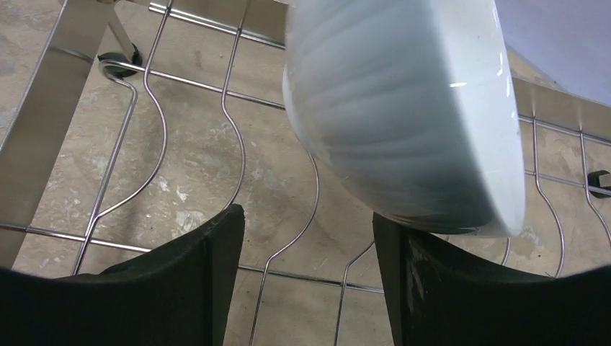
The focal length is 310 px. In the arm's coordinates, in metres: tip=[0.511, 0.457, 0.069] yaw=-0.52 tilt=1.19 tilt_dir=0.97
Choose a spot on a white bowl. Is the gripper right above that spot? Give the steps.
White bowl: at (398, 88)
Where the gripper would land: (307, 210)
Error right in the picture ≈ 0.002 m
Error up in the picture ≈ 0.011 m
Picture right, in the arm's axes = (cos(yaw), sin(yaw)) = (cos(-0.52), sin(-0.52)) = (0.868, -0.497)
Picture up, in the arm's axes = (-sin(yaw), cos(yaw)) = (0.497, 0.868)
Move = error right × picture right + error up × picture up = 0.002 × (0.868, -0.497) + 0.011 × (0.497, 0.868) = (0.007, 0.009) m
Target = tip + move = (0.511, 0.457) + (0.007, 0.009) = (0.518, 0.466) m
Length of the move = √(0.007² + 0.009²) = 0.011 m
Lined up (within 0.02 m)? 0.011 < 0.02, so yes
